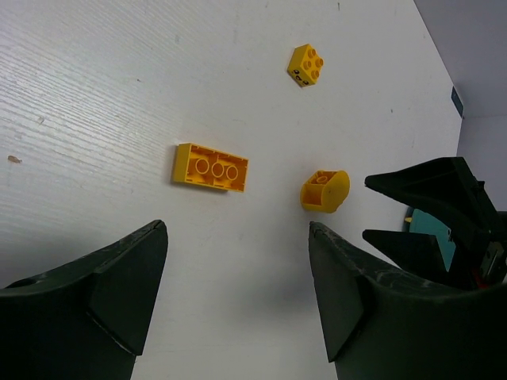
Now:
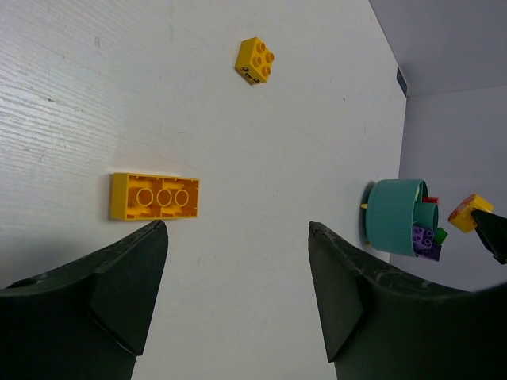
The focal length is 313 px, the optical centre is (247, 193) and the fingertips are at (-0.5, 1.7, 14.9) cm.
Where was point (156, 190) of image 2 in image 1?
[212, 162]
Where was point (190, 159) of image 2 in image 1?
[242, 143]
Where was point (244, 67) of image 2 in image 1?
[295, 69]
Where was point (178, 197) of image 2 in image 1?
[229, 171]
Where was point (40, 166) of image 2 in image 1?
[125, 131]
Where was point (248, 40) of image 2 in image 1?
[301, 47]
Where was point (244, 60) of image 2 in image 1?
[296, 64]
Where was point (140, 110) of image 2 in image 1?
[204, 96]
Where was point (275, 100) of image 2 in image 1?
[322, 103]
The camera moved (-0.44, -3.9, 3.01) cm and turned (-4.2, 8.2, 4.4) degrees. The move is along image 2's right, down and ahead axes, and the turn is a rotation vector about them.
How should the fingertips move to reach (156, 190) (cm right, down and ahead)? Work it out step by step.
Match in image 1: (212, 162)
Lens distortion: small
With the camera's turn undone = (212, 162) rotated by (4.2, -8.2, -4.4) degrees = (162, 142)
Disparity in y = 142 − 190 = -48 px
Pixels from centre = 142 − 193 = -51 px
Depth = (focal length × move down − pixels from centre × move ahead) / disparity = (313 × (-3.9) − (-51) × 3.01) / (-48) = (-1220.7 − (-153.51)) / (-48) = -1067.19 / (-48) = 22.2 cm
Right of the camera = (x − centre x) × depth / focal length = (156 − 247) × 22.2 / 313 = -6.5 cm
Down from the camera = (y − centre y) × depth / focal length = (190 − 193) × 22.2 / 313 = -0.2 cm
From the fingertips = (right, down, depth) − fingertips = (-6.5, -0.2, 22.2) − (-0.5, 1.7, 14.9) = (-6.0, -1.9, 7.3) cm
Is that point where the fingertips would close? no
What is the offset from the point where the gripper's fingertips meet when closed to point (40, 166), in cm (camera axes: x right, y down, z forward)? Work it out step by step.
Match in image 1: (125, 131)
Lens distortion: small
With the camera's turn undone = (125, 131) rotated by (4.2, -8.2, -4.4) degrees = (61, 114)
Disparity in y = 114 − 166 = -52 px
Pixels from centre = 114 − 193 = -79 px
Depth = (focal length × move down − pixels from centre × move ahead) / disparity = (313 × (-3.9) − (-79) × 3.01) / (-52) = (-1220.7 − (-237.79)) / (-52) = -982.91 / (-52) = 18.9 cm
Right of the camera ≈ -12.7 cm
Down from the camera ≈ -1.6 cm
From the fingertips = (right, down, depth) − fingertips = (-12.7, -1.6, 18.9) − (-0.5, 1.7, 14.9) = (-12.2, -3.3, 4.0) cm
Is that point where the fingertips would close? no
